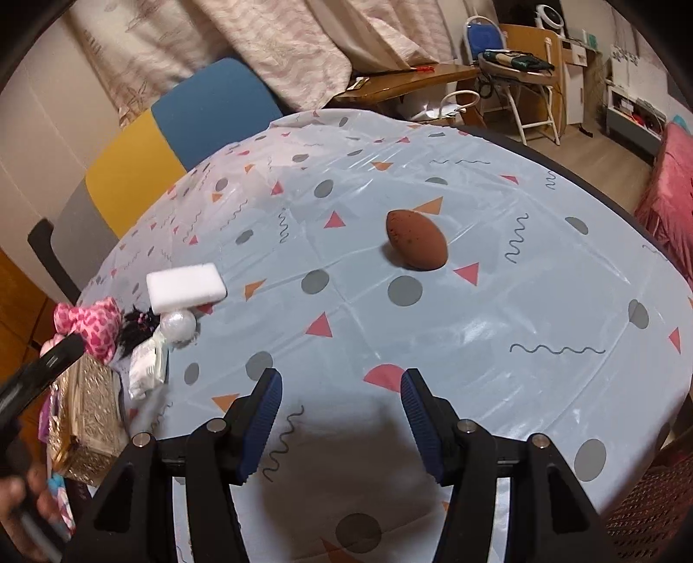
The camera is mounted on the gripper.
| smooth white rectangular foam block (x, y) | column 186, row 285 |
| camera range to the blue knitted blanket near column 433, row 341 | not in the image |
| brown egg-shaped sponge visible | Y |
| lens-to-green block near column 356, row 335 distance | can't see any green block |
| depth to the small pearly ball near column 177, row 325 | 266 millimeters |
